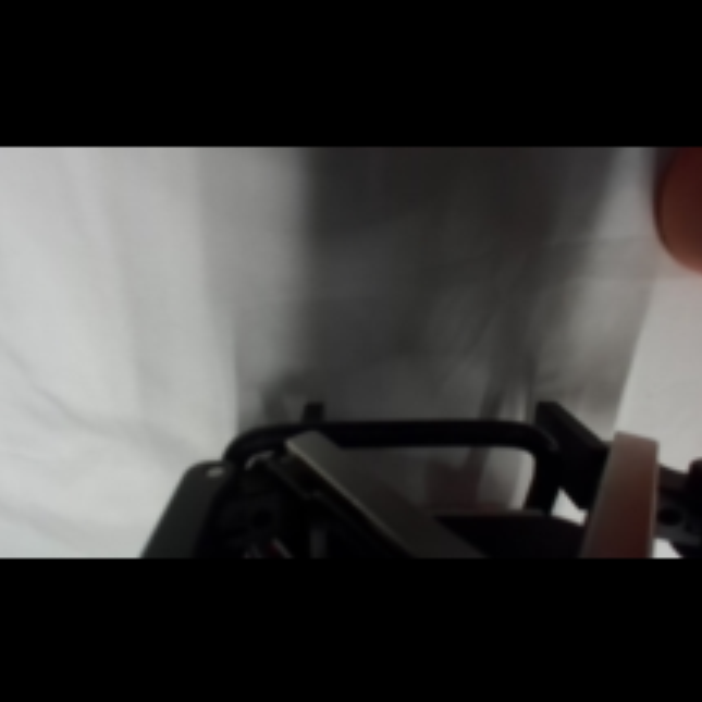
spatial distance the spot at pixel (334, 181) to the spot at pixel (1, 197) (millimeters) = 114
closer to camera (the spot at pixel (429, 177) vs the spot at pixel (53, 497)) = spot at pixel (429, 177)
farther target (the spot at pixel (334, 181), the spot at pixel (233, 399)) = spot at pixel (233, 399)
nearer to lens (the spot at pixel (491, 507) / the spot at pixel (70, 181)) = spot at pixel (70, 181)
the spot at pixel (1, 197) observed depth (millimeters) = 136
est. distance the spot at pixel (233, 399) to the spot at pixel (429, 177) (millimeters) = 111
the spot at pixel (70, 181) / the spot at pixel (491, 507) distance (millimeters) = 211
